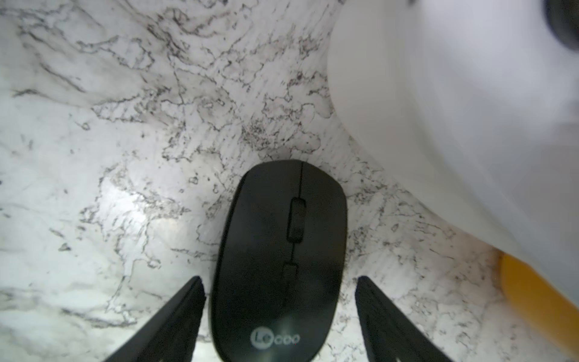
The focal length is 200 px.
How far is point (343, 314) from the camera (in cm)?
12.6
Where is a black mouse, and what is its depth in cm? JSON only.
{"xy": [282, 250], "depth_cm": 8.9}
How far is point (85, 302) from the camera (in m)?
0.099
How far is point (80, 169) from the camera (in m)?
0.092
